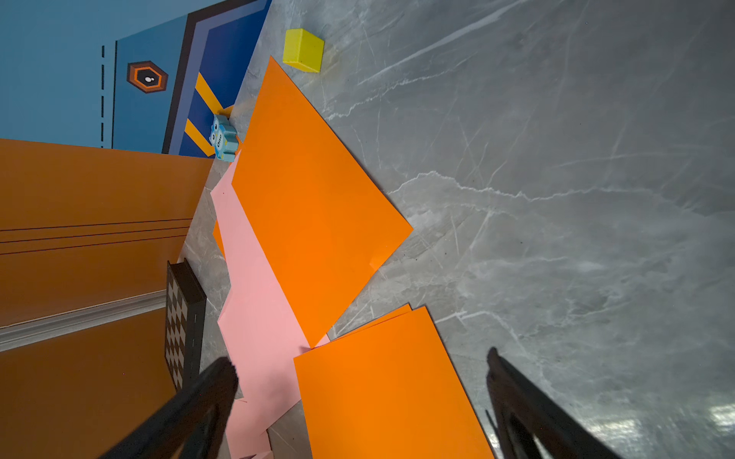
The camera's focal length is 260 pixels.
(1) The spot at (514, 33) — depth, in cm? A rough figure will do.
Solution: 16
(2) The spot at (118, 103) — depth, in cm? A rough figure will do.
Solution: 37
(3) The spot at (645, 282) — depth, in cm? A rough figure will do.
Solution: 13
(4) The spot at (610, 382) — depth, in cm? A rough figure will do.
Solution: 14
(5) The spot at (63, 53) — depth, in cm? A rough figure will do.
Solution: 30
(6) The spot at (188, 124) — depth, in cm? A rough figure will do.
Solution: 44
